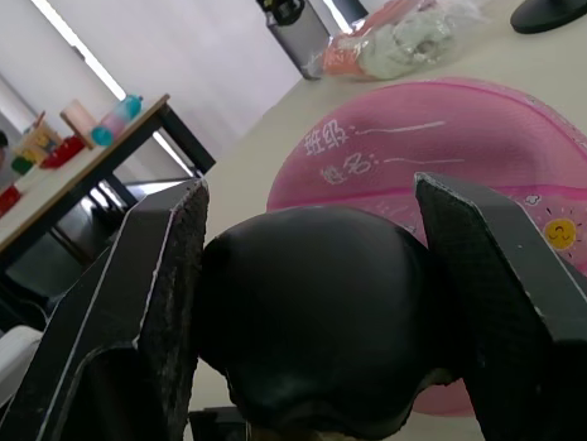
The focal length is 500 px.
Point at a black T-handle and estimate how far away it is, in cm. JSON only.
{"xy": [321, 325], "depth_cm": 6.8}
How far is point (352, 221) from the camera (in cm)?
8.3
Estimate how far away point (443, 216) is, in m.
0.08
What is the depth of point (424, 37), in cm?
60.1
